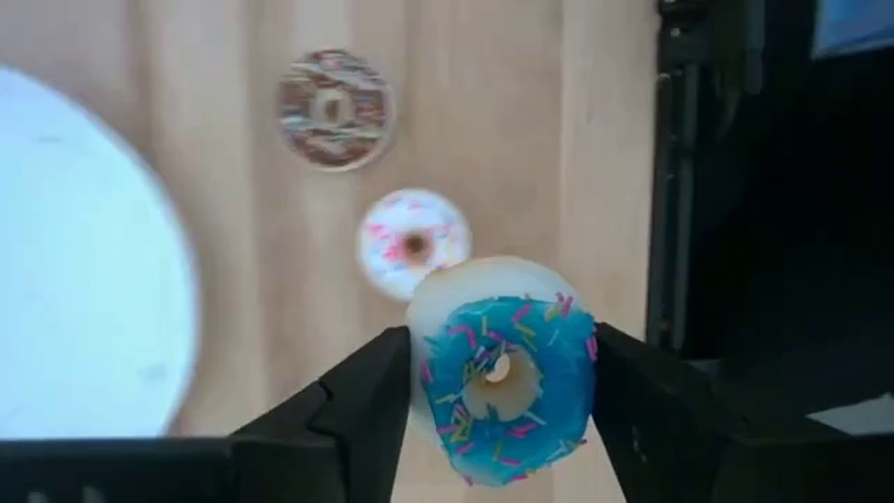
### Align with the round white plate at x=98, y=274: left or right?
Left

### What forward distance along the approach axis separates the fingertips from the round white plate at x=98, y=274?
3.4 in

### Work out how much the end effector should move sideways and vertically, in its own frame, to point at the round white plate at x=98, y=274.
Left 6.6 in, then down 0.8 in

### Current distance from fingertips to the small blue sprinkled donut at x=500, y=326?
0.8 in

